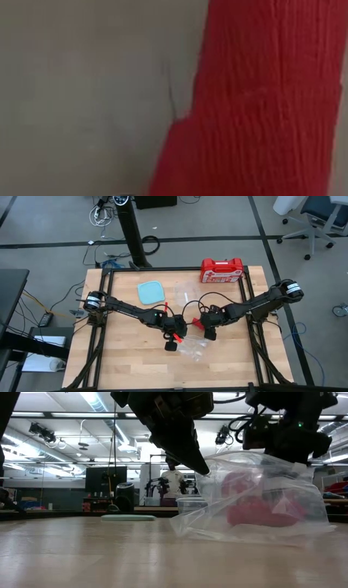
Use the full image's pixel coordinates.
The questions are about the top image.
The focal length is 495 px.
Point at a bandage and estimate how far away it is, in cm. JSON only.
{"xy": [256, 175], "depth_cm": 11.5}
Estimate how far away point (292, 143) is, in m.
0.117
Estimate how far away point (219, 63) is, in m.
0.125
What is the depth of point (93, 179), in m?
0.158
